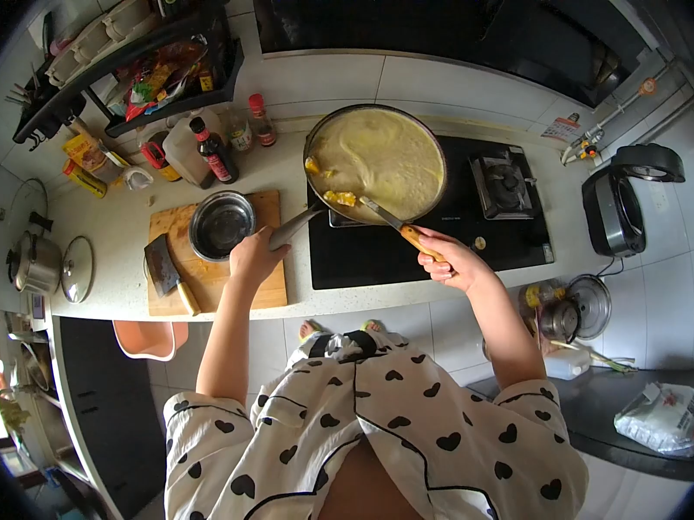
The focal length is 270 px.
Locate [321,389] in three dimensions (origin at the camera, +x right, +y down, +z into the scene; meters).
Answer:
(-0.032, 0.165, 0.308)

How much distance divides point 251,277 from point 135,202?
58.8 centimetres

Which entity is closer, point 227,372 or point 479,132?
point 227,372

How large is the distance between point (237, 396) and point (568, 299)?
4.722 ft

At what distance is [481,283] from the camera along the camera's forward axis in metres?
0.35

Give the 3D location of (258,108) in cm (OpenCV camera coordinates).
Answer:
(-20.9, -35.4, 52.7)

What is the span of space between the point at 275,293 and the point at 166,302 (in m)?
0.30

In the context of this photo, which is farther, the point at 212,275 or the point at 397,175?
the point at 212,275

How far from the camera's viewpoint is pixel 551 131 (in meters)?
0.67

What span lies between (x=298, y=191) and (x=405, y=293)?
0.38 metres

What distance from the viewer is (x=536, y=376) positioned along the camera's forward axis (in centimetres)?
29.3

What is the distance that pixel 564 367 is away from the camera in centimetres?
82.3

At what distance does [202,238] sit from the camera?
1.950 feet

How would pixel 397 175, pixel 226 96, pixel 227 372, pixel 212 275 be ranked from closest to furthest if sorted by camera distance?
1. pixel 227 372
2. pixel 226 96
3. pixel 397 175
4. pixel 212 275

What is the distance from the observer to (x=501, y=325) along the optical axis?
329 millimetres

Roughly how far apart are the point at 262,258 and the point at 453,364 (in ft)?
4.13

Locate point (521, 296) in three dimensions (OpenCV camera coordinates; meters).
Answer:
(1.063, 0.229, 1.360)

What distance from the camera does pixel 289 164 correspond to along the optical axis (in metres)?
0.69

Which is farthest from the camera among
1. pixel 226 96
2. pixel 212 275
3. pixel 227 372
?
pixel 212 275

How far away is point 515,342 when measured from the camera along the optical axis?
0.31 metres

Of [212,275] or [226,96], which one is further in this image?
[212,275]

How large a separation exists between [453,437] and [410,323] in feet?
3.79

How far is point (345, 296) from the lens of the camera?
628mm
